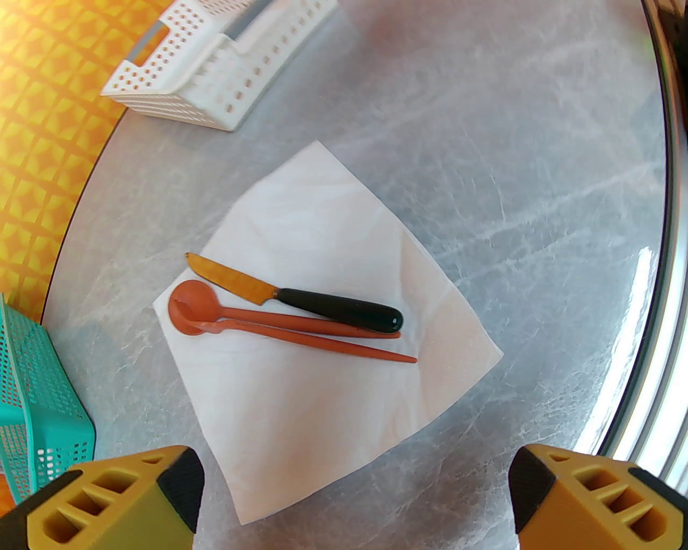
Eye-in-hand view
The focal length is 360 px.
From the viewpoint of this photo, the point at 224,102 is 10.4 inches away.
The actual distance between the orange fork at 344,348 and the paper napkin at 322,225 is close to 3.1 inches.
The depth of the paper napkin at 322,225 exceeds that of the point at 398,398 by 1.7 inches.
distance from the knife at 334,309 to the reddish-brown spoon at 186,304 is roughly 4.6 inches
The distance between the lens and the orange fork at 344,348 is 7.8 inches.
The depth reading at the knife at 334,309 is 8.1 inches.
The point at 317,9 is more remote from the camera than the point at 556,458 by 8.0 inches.
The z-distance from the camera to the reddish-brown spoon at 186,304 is 9.6 inches.
